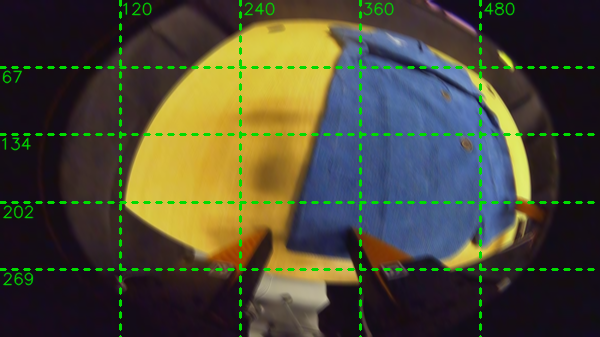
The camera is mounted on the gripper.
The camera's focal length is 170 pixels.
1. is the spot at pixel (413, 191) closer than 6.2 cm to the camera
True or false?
False
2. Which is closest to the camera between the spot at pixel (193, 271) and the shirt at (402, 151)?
The spot at pixel (193, 271)
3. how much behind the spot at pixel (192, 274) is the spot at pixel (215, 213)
10.3 cm
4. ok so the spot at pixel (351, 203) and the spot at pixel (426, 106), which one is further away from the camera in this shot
The spot at pixel (426, 106)
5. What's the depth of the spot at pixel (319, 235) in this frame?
14.1 cm
